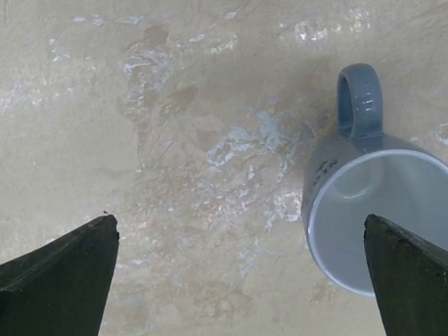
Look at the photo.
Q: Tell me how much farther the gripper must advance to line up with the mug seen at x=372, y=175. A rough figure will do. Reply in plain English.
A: The along-axis distance from the fingertips to the mug seen at x=372, y=175 works out to 9 cm.
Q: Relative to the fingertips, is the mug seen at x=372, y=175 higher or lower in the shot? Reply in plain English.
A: The mug seen at x=372, y=175 is higher in the shot.
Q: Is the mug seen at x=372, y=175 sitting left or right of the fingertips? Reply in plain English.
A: The mug seen at x=372, y=175 lies to the gripper's right.
